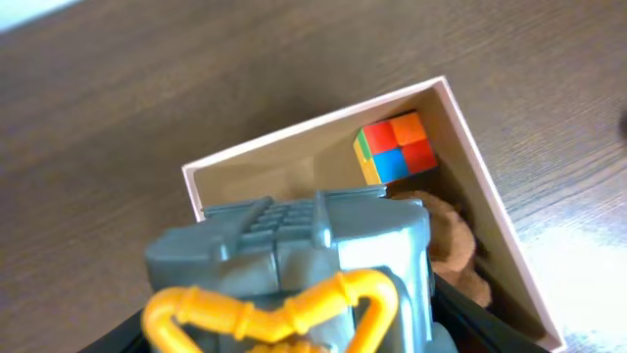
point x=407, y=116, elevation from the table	5.3cm
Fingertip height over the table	20.2cm
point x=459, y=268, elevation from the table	8.4cm
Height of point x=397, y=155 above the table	5.4cm
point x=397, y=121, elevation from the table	5.4cm
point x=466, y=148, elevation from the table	9.7cm
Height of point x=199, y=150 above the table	0.0cm
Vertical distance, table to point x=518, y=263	9.6cm
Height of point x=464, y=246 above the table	8.8cm
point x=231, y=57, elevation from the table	0.0cm
